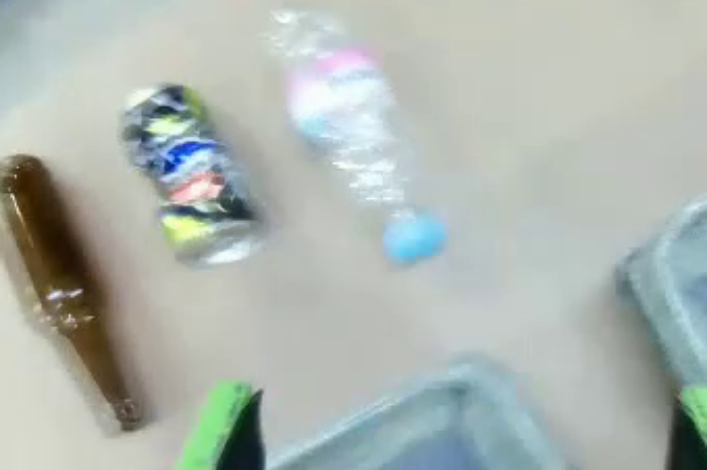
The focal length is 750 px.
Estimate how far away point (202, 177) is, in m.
0.431
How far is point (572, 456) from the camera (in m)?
0.401
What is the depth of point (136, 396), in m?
0.447
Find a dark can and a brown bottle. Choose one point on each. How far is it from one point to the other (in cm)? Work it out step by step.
Dark can: pixel (190, 175), depth ≈ 43.2 cm
Brown bottle: pixel (59, 288), depth ≈ 43.5 cm
Difference across the image ≈ 11.3 cm
Depth difference = 43.5 - 43.2 = 0.3 cm
Total distance = √(difference across the image² + depth difference²) = √(11.3² + 0.3²) = 11.3 cm
